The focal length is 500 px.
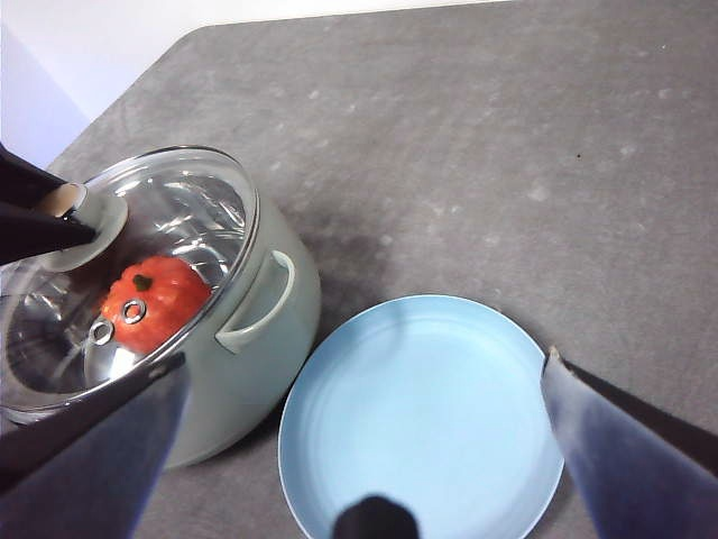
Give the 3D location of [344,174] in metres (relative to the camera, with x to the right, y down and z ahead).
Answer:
(-0.026, -0.106, 0.569)

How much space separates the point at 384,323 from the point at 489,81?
339mm

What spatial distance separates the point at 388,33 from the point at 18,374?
0.624m

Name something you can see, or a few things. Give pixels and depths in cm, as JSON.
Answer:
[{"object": "steamer", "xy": [264, 337], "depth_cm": 34.4}, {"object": "dark grey table", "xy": [505, 146], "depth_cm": 51.4}, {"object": "orange-red pumpkin", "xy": [168, 294], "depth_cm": 38.8}, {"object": "lid", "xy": [180, 213], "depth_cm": 46.5}, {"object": "blue plate", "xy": [426, 416], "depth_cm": 37.0}]

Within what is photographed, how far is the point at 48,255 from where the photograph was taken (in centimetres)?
34.4

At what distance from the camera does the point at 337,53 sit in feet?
2.448

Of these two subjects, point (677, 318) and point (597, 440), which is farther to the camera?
point (677, 318)

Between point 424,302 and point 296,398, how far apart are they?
0.125 meters

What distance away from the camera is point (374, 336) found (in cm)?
41.4

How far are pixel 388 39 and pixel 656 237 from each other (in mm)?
483

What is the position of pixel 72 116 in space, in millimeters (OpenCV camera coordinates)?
(-832, -428, 1429)

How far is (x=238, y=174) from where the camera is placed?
1.305 feet

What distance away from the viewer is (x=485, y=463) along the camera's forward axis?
336mm

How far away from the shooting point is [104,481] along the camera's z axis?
3.64 inches

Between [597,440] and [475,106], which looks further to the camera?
[475,106]

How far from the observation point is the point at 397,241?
1.586ft

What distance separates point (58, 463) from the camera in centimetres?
8.0

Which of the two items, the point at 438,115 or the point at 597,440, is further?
the point at 438,115
